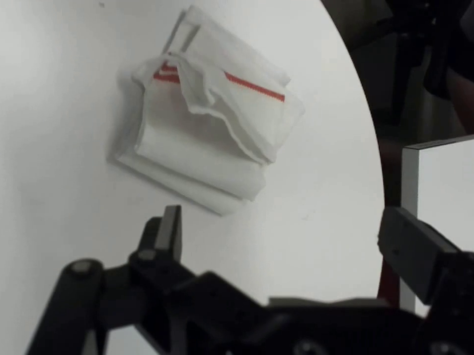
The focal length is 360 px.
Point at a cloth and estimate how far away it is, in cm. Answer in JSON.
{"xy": [200, 143], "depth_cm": 35.7}
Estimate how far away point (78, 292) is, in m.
0.10
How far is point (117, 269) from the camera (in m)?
0.12
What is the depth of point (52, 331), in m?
0.08
